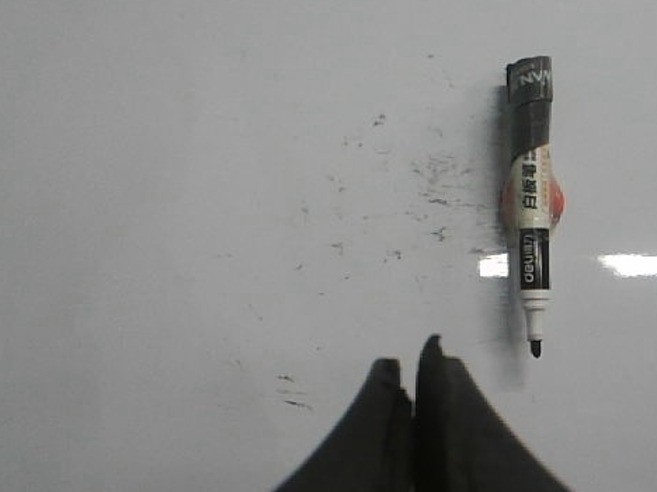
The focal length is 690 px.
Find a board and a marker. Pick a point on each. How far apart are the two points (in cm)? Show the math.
Board: pixel (183, 114), depth ≈ 34.3 cm
Marker: pixel (532, 226), depth ≈ 31.3 cm
Difference in the image plane ≈ 17.8 cm
Depth difference = 34.3 - 31.3 = 3.0 cm
Distance = √(difference in the image plane² + depth difference²) = √(17.8² + 3.0²) = 18.1 cm
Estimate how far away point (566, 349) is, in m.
0.344
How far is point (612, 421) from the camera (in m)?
0.342
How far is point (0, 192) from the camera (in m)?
0.342
